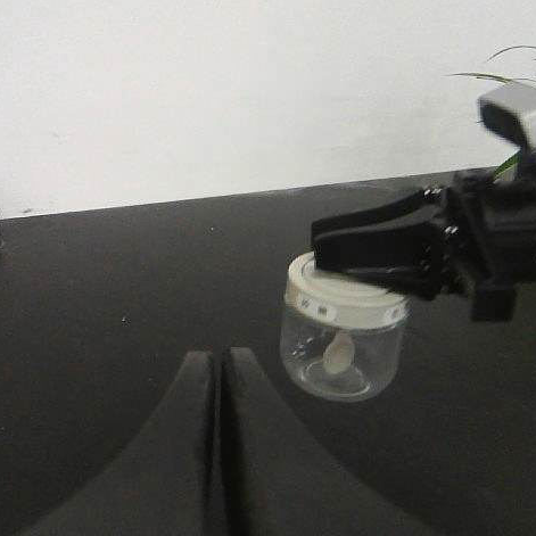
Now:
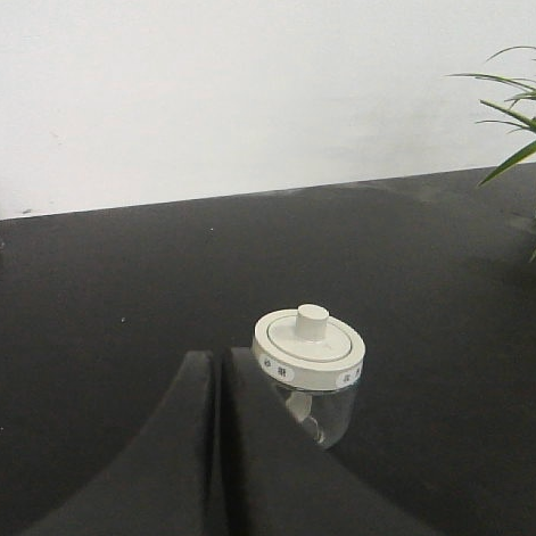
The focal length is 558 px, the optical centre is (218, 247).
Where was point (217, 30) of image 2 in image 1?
[218, 29]
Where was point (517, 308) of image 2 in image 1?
[518, 308]
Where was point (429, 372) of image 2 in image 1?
[430, 372]
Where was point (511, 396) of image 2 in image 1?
[512, 396]
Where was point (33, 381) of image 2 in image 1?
[33, 381]
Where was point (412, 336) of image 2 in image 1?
[413, 336]
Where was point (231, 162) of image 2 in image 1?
[232, 161]
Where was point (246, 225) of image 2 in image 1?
[246, 225]
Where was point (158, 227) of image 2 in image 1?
[159, 226]
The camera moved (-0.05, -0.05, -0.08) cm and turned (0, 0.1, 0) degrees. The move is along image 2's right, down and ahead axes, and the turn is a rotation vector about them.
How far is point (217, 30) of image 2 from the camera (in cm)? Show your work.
Match in image 1: (218, 29)
Lens distortion: small
With the camera's turn undone = (218, 29) rotated by (0, -0.1, 0) degrees = (217, 29)
Shift in y = 29 - 30 = -1 px, too small to triangulate
Estimated depth ≈ 83.3 cm
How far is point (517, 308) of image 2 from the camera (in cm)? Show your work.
Match in image 1: (518, 308)
Lens distortion: small
With the camera's turn undone = (518, 308) rotated by (0, -0.1, 0) degrees = (517, 308)
Shift in x = 517 - 517 = 0 px, too small to triangulate
Estimated depth ≈ 66.9 cm
